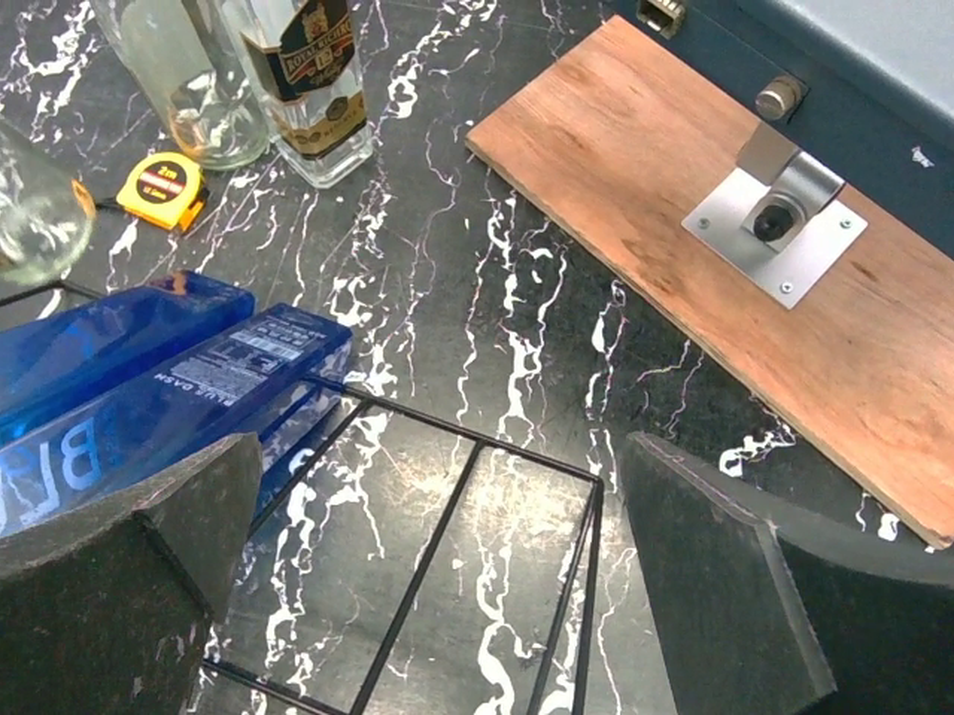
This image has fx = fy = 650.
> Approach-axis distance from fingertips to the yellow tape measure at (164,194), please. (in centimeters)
The yellow tape measure at (164,194): 33.6 centimeters.
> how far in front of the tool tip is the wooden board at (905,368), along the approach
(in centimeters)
Still 19.6 centimeters.
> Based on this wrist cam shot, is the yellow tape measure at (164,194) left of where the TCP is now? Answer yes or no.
Yes.
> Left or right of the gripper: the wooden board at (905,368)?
Pretty sure it's right.
